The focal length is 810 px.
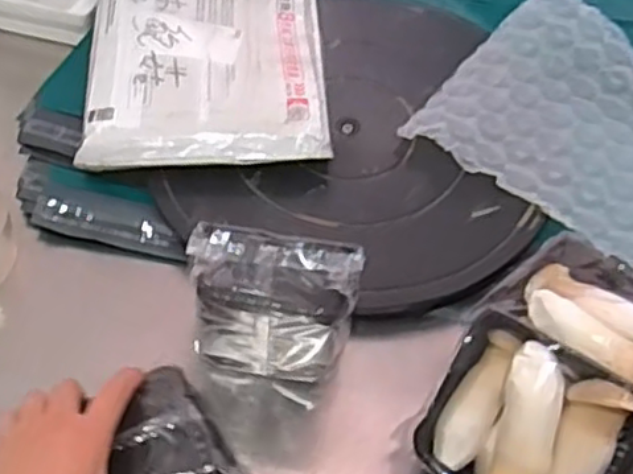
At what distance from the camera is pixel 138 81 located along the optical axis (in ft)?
2.537

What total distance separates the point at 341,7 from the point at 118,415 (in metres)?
0.556

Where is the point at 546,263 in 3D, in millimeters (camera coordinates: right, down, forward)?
(186, 23, 714)

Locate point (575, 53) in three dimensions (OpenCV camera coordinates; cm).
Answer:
(24.7, -18.0, 85.2)

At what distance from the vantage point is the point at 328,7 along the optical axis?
904mm

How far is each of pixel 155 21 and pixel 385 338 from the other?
1.322ft

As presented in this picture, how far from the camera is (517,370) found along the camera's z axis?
0.580 m

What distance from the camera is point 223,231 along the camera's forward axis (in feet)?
1.921

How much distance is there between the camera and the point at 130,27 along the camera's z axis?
0.822 metres

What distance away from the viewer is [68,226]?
2.451 ft

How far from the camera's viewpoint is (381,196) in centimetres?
76.6

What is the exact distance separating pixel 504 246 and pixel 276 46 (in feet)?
0.981

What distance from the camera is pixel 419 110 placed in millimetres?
798

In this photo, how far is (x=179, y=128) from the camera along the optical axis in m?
0.742

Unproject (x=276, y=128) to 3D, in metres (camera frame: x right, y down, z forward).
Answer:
(-0.041, -0.098, 0.745)

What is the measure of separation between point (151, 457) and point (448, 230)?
350 millimetres
